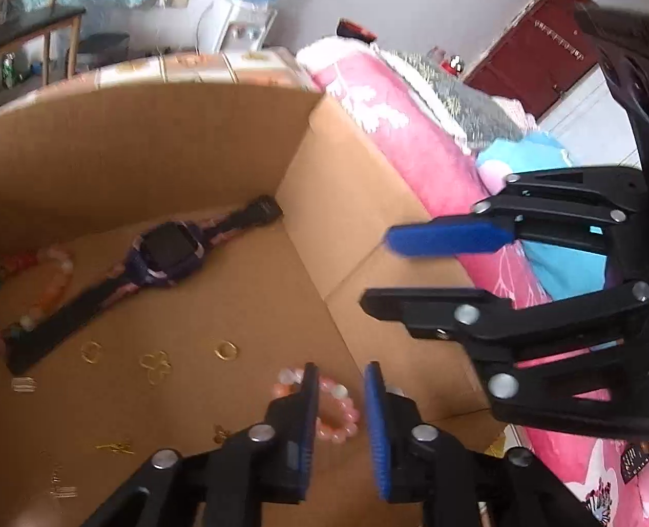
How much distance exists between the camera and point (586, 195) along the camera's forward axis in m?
0.108

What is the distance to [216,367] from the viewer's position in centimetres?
17.3

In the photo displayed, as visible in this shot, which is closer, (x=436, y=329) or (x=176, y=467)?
(x=176, y=467)

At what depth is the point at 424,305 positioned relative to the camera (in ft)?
0.408

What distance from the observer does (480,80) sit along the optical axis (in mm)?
2208

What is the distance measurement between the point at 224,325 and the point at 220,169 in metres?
0.106

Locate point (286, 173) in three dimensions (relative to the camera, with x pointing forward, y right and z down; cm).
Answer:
(24.0, -3.0, -7.1)

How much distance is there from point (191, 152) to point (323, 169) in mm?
86

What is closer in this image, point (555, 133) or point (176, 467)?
point (176, 467)

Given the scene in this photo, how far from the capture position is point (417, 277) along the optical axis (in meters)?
0.160

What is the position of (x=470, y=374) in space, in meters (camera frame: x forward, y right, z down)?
(0.138, 0.073, 0.054)

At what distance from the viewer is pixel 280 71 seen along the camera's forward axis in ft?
1.338

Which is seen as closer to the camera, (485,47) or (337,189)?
(337,189)

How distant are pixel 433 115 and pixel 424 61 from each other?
0.139 metres

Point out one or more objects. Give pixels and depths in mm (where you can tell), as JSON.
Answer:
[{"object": "multicoloured bead bracelet", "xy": [30, 291]}, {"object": "cardboard box", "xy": [348, 199], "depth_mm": 190}, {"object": "pink bead bracelet", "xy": [331, 412]}, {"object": "purple watch", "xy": [167, 256], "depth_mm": 182}]

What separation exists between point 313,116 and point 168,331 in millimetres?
165

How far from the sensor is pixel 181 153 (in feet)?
0.570

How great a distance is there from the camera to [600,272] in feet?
0.965
